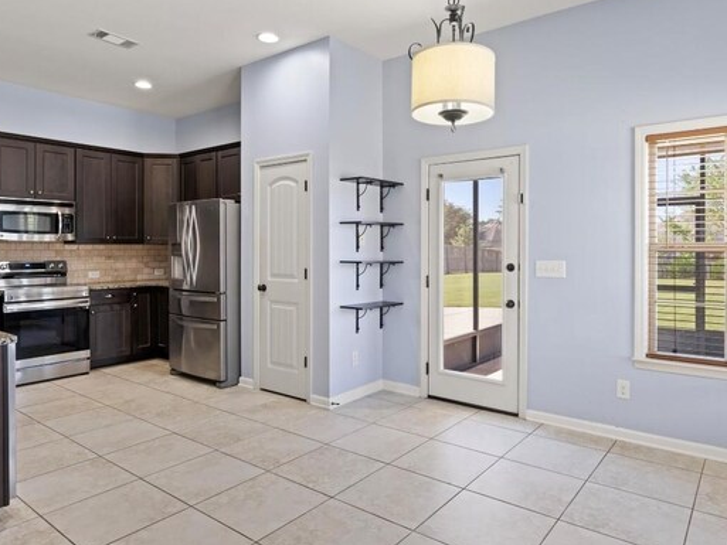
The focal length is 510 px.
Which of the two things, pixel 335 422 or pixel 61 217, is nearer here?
pixel 335 422

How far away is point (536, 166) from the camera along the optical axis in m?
3.81

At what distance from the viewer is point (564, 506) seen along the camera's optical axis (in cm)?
261

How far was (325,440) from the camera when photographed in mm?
3497

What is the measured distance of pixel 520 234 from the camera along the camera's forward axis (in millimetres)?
3896

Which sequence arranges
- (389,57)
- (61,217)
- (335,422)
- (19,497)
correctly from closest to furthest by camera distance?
(19,497), (335,422), (389,57), (61,217)

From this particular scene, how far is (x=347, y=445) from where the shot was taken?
3.42 metres

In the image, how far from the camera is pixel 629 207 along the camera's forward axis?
3.42 metres

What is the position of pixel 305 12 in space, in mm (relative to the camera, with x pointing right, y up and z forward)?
(-422, 1900, 3676)

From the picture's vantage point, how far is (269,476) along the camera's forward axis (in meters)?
2.95

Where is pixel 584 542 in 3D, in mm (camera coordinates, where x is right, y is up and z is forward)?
(987, -1207, 2291)

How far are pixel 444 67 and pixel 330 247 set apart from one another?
92.7 inches

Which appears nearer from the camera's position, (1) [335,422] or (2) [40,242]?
(1) [335,422]

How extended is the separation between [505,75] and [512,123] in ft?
1.28

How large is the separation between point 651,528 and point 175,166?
19.0 ft

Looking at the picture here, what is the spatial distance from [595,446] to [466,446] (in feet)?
2.79

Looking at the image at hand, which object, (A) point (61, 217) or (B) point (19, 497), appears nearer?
(B) point (19, 497)

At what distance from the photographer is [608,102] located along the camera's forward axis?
3490 mm

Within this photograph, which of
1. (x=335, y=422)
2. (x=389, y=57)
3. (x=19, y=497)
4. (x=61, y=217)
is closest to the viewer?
(x=19, y=497)

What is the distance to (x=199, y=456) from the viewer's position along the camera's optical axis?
3.23 m

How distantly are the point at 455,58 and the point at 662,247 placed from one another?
2193 millimetres

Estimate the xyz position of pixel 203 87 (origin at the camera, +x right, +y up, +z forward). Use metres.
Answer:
(-1.70, 1.97, 5.37)

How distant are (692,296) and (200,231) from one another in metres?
4.08
